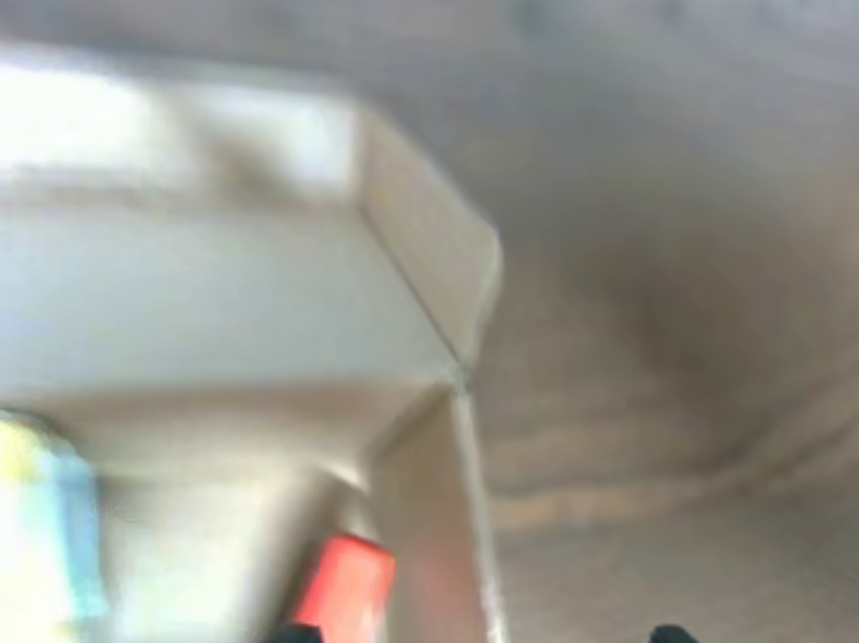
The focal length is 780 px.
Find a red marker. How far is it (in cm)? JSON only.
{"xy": [353, 579], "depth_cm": 23.6}
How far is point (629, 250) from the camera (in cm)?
37.8
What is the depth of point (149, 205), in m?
0.27
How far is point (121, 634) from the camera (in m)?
0.25
